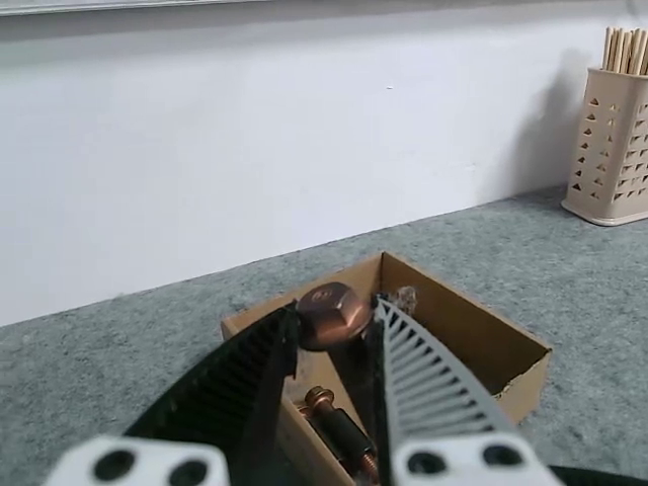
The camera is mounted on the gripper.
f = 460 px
**Is point (574, 390) set back farther from the camera than point (330, 188)?**
No.

**Depth comparison between point (520, 462) and point (503, 377): which is farther?**
point (503, 377)

**How far is point (146, 184) from me, looking through this camera (centimetres)?**
40.7

